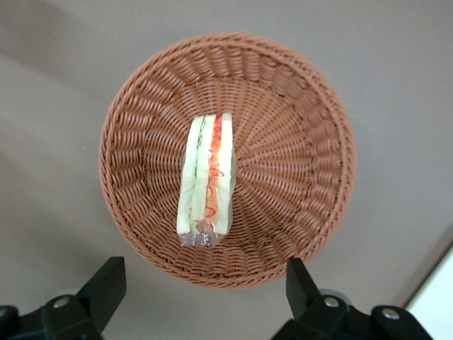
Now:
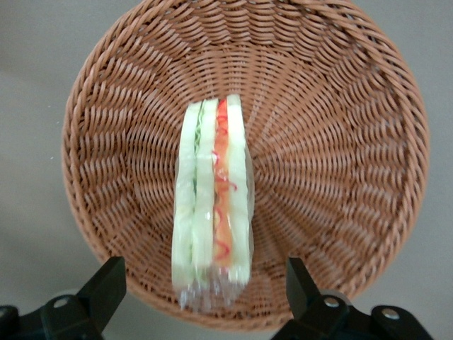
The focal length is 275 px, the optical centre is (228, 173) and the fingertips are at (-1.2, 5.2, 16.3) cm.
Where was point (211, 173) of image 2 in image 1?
[207, 164]
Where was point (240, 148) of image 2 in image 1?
[228, 149]
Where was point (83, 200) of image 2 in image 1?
[111, 178]
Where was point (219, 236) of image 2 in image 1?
[209, 203]
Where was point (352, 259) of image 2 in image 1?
[303, 238]
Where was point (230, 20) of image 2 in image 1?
[229, 62]
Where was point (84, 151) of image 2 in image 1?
[116, 144]
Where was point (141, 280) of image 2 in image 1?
[146, 244]
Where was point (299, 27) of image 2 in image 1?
[275, 72]
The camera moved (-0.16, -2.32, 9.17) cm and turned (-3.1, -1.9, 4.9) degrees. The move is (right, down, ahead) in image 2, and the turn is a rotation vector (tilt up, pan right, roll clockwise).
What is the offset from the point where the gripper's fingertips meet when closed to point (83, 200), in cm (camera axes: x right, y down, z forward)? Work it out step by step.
In image 1: (111, 178)
Lens distortion: small
Without the rotation = (111, 178) rotated by (3.1, 1.9, -4.9) degrees = (122, 173)
Disparity in x = 122 - 83 = 39 px
Pixels from centre = 122 - 228 = -106 px
Depth = (focal length * move right - pixels from centre * move ahead) / disparity = (275 * (-0.16) - (-106) * 9.17) / 39 = (-44 - (-972.02)) / 39 = 928.02 / 39 = 23.8 cm
Right of the camera = (x - centre x) * depth / focal length = (83 - 228) * 23.8 / 275 = -12.5 cm
Down from the camera = (y - centre y) * depth / focal length = (200 - 173) * 23.8 / 275 = 2.3 cm
From the fingertips = (right, down, depth) - fingertips = (-12.5, 2.3, 23.8) - (-1.2, 5.2, 16.3) = (-11.3, -2.9, 7.5) cm
Would closing now pinch that exact spot? no
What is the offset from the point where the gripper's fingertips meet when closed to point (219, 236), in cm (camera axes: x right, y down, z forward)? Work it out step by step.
In image 1: (209, 203)
Lens distortion: small
Without the rotation = (209, 203) rotated by (3.1, 1.9, -4.9) degrees = (220, 189)
Disparity in y = 189 - 236 = -47 px
Pixels from centre = 189 - 173 = 16 px
Depth = (focal length * move down - pixels from centre * move ahead) / disparity = (275 * (-2.32) - 16 * 9.17) / (-47) = (-638 - 146.72) / (-47) = -784.72 / (-47) = 16.7 cm
Right of the camera = (x - centre x) * depth / focal length = (219 - 228) * 16.7 / 275 = -0.5 cm
Down from the camera = (y - centre y) * depth / focal length = (236 - 173) * 16.7 / 275 = 3.8 cm
From the fingertips = (right, down, depth) - fingertips = (-0.5, 3.8, 16.7) - (-1.2, 5.2, 16.3) = (0.7, -1.4, 0.4) cm
Would closing now pinch that exact spot? maybe
